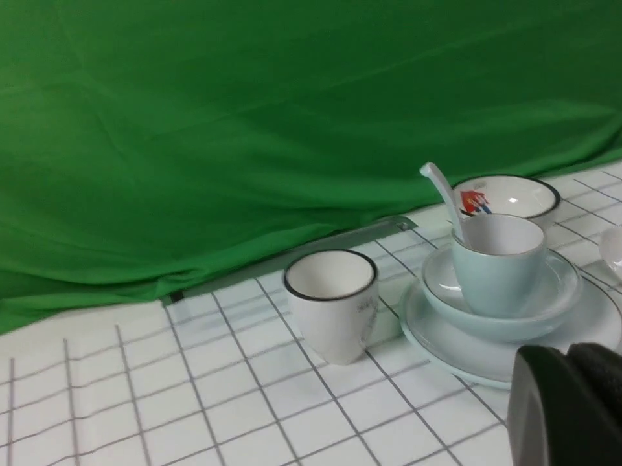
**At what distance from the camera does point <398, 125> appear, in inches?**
26.0 inches.

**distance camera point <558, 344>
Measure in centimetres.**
46.9 centimetres.

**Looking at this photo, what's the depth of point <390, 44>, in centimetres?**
61.5 centimetres.

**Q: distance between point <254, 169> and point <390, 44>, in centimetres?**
19.3 centimetres.

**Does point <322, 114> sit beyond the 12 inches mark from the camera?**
Yes.

